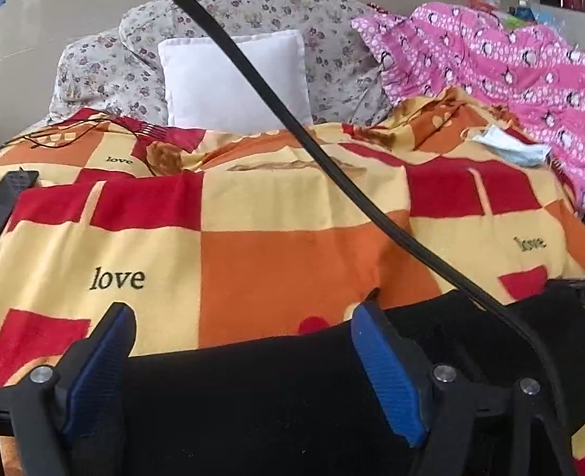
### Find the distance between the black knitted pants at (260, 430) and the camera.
Maybe 0.149 meters.

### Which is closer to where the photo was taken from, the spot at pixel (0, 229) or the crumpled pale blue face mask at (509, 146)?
The spot at pixel (0, 229).

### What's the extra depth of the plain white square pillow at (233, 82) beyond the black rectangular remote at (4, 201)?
I'd say 0.388 meters.

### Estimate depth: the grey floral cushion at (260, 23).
0.824 meters or so.

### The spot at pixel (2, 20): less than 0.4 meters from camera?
no

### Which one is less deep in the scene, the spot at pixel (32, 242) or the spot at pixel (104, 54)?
Pretty sure it's the spot at pixel (32, 242).

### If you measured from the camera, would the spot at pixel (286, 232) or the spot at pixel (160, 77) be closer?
The nearer one is the spot at pixel (286, 232).

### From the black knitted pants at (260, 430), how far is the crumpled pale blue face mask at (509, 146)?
0.640 meters or so.

